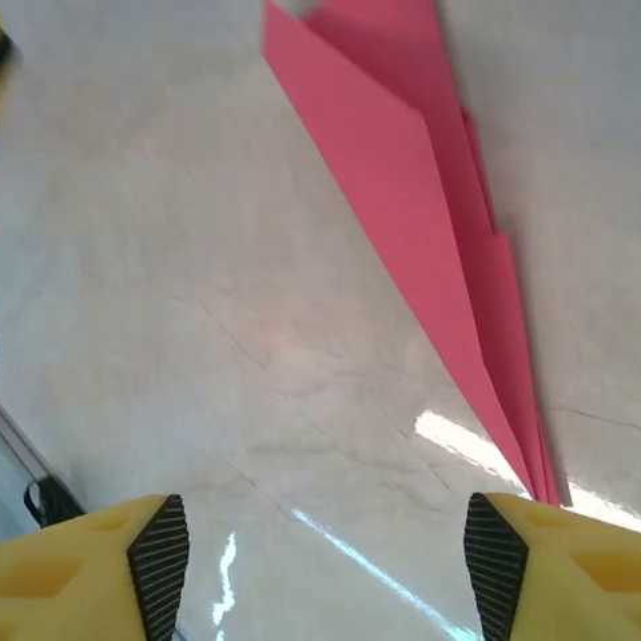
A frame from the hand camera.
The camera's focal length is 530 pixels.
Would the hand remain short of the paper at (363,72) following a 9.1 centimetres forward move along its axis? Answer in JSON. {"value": true}
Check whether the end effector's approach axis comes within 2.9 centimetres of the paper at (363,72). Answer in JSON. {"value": false}
